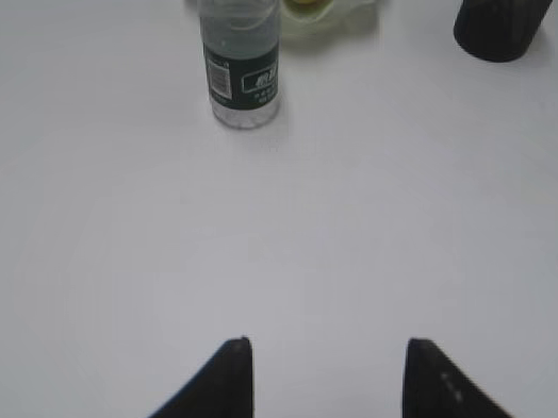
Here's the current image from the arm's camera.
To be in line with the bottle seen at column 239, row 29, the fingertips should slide 57 millimeters left.
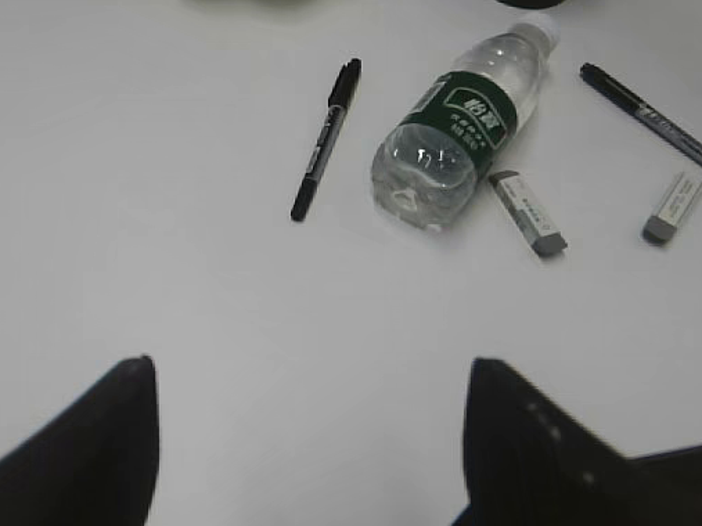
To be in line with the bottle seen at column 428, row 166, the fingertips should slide 70 millimeters right.
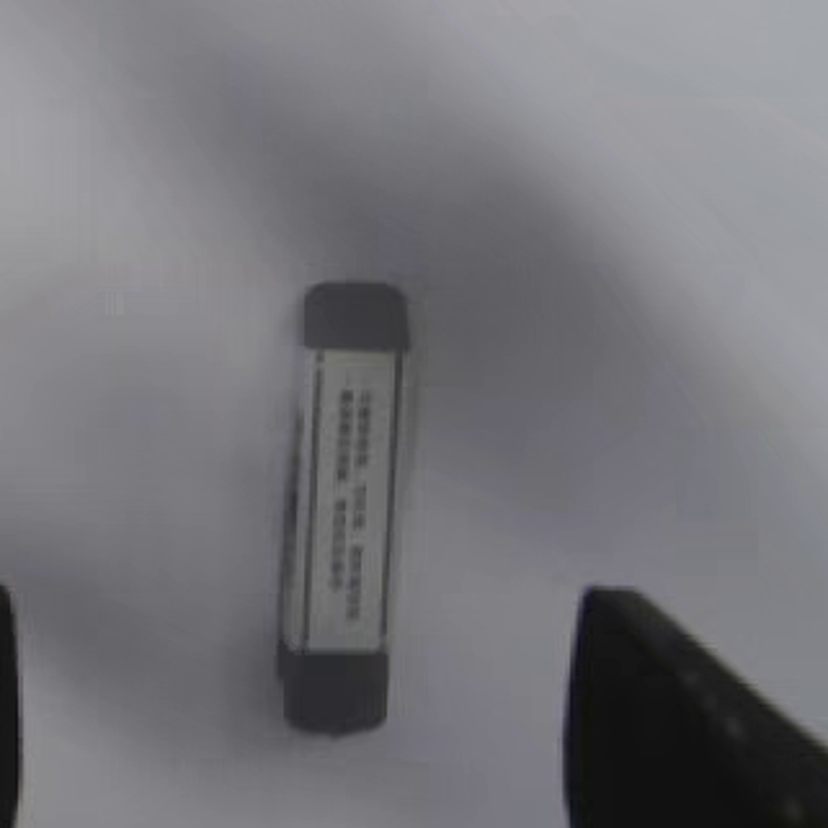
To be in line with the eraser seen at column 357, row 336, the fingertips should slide 11 millimeters right.
